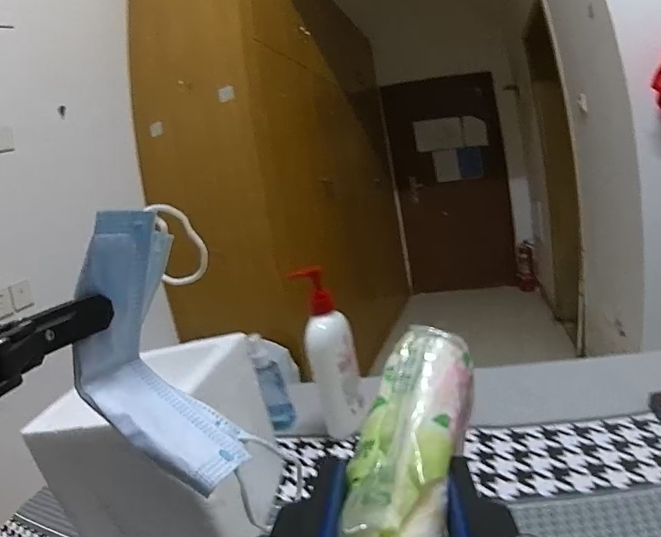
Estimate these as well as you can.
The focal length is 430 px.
how far the spot at <407, 148> from the white foam box at pixel <127, 500>
I need it in metres. Roughly is fine. Digits only.
=> 3.9
Where in the image can you see a smooth white pump bottle?
=> <332, 373>
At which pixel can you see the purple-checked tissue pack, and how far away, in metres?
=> can't see any purple-checked tissue pack
